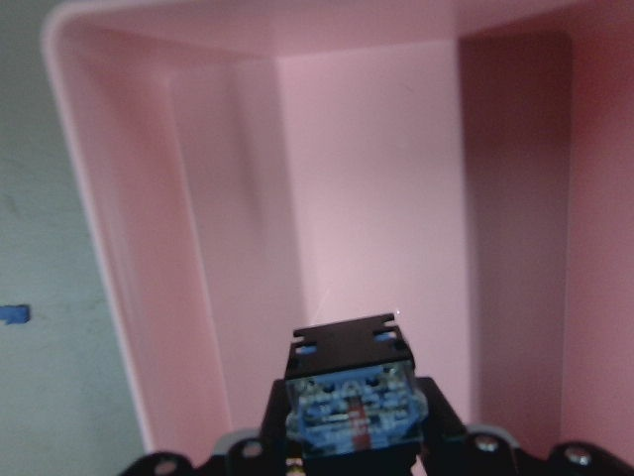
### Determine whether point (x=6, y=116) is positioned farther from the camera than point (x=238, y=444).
Yes

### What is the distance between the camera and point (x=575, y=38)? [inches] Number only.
9.6

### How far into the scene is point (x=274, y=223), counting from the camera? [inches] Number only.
10.3

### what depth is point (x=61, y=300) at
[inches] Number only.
10.7

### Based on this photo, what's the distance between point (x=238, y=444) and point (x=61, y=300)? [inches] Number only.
8.4

